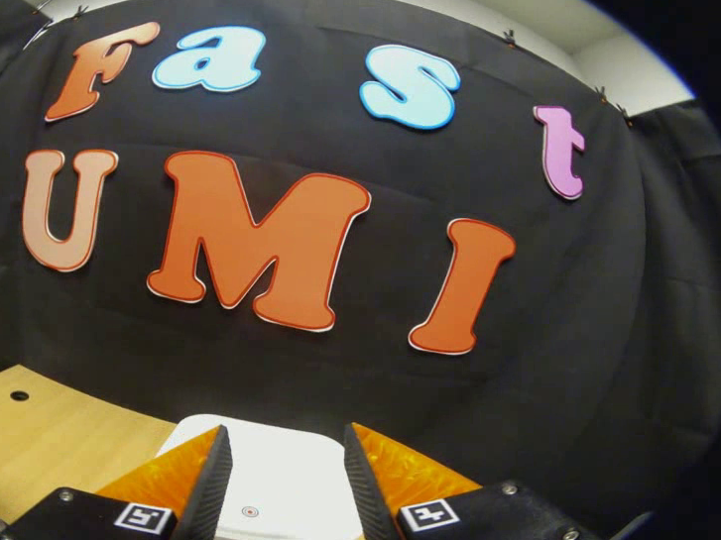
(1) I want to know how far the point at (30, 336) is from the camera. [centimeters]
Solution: 45.4 cm
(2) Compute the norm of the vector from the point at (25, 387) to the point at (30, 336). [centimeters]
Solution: 16.2 cm
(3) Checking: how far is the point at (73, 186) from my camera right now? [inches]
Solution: 16.6 in
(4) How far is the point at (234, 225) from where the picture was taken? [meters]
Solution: 0.478 m
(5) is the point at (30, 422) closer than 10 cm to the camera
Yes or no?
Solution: No
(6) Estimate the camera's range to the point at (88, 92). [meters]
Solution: 0.386 m
